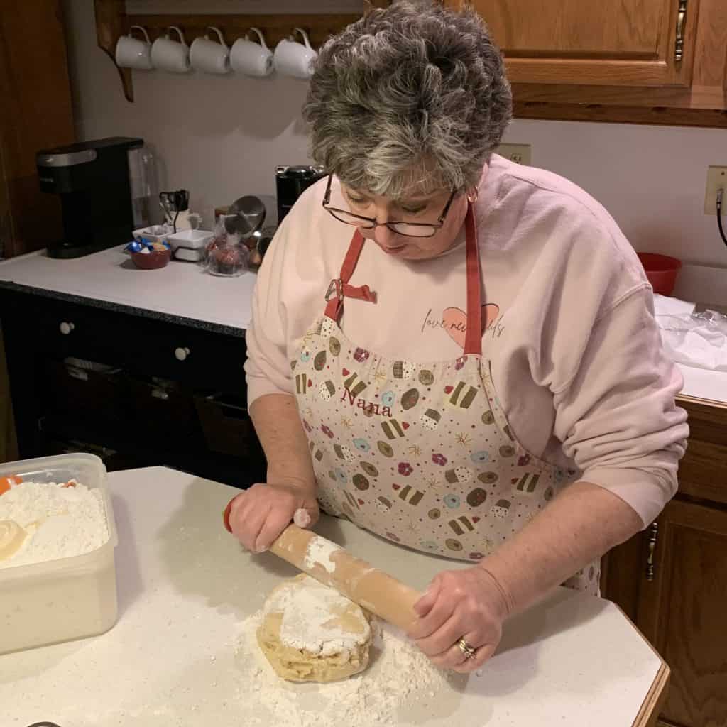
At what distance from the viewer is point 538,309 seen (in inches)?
39.8

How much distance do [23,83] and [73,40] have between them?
0.30 metres

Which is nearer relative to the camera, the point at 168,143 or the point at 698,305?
the point at 698,305

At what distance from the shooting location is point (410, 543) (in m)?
1.16

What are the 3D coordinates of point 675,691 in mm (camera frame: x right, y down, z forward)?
(687, 722, 1901)

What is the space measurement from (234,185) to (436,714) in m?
2.10

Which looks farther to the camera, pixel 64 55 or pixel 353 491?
pixel 64 55

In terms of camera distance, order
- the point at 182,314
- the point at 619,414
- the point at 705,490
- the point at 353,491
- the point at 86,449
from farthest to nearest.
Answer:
the point at 86,449 > the point at 182,314 > the point at 705,490 > the point at 353,491 > the point at 619,414

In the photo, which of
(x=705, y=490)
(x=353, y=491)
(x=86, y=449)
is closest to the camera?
(x=353, y=491)

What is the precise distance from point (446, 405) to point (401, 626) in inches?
10.5

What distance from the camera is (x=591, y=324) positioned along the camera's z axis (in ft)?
3.29

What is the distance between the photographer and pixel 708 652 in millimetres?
1850

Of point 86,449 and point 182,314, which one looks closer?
point 182,314

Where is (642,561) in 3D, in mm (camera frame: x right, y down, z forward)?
(598, 426, 1854)

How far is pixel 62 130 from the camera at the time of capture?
9.25 feet

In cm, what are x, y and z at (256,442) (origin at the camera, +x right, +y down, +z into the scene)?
(-27, 20, 215)

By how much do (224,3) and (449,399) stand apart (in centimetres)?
183

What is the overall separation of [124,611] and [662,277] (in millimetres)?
1513

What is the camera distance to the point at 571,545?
993 mm

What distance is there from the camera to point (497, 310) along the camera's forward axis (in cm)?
105

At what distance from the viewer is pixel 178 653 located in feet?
3.18

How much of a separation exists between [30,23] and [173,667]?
2.34 m

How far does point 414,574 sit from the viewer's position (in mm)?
1107
